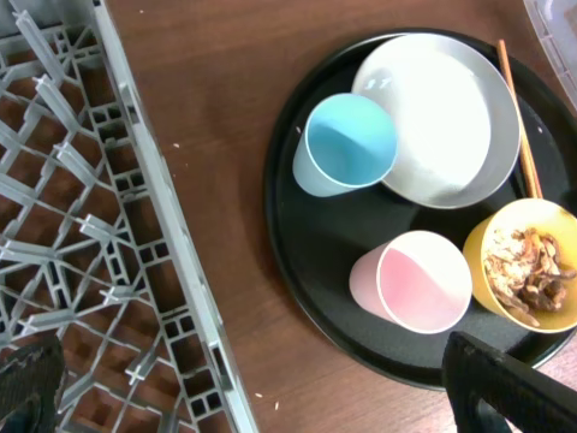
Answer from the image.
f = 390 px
On which side of the light-blue cup, right or left as the camera sees it, should a brace go so it doesn't tip when the gripper pulls it sideways?
left
If the robot was trying to centre the dishwasher rack at <30, 126>, did its aim overshoot to the right?
yes
